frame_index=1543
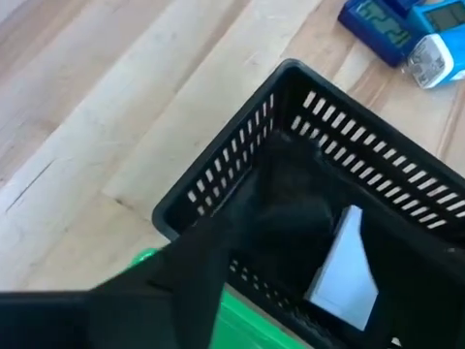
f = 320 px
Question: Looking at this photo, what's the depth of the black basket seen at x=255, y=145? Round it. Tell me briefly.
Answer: Around 19 cm.

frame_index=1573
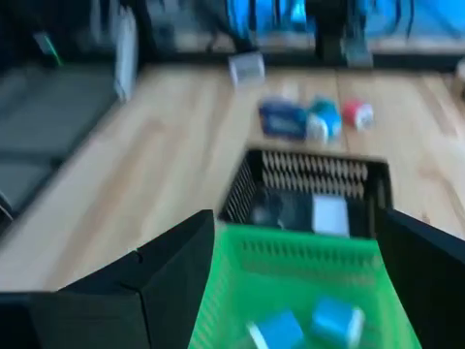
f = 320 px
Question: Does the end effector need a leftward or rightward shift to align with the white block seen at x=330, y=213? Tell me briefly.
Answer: Should be right.

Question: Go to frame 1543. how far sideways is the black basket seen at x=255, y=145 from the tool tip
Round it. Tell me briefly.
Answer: For the black basket seen at x=255, y=145: 2 cm left.

